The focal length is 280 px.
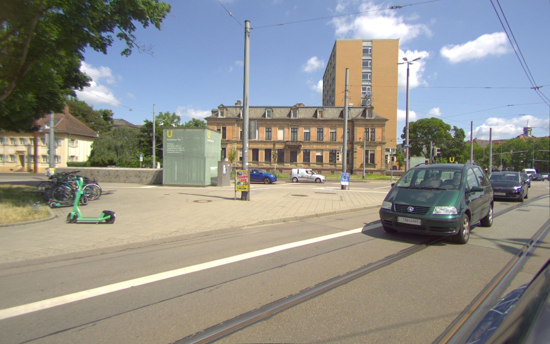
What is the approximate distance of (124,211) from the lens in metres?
9.02

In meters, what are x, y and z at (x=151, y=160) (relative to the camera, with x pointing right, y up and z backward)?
(-22.93, 1.43, -54.32)

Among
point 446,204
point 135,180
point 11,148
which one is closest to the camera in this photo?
point 446,204

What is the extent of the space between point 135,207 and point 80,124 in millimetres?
64011

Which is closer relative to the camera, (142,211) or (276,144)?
(142,211)

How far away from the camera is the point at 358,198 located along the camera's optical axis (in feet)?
46.2

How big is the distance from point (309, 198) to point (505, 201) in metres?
10.1

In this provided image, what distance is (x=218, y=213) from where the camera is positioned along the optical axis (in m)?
8.80

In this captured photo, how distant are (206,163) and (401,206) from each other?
15871mm

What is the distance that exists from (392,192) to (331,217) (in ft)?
9.04

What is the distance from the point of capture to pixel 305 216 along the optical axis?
904 centimetres

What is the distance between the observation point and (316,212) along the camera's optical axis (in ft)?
31.1

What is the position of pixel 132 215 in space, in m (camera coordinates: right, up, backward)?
(-4.07, -1.32, -8.32)

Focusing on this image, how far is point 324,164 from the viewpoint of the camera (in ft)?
185

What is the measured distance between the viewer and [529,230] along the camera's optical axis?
24.8ft

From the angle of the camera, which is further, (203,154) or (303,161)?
(303,161)

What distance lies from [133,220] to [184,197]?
5.46m

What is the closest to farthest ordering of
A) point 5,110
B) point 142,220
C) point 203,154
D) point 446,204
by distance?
point 446,204, point 142,220, point 5,110, point 203,154

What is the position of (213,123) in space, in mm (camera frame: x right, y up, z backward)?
(-11790, 8814, -57611)

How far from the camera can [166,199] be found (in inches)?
493

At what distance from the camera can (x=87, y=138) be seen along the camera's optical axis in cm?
6057

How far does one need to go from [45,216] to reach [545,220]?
14781 millimetres
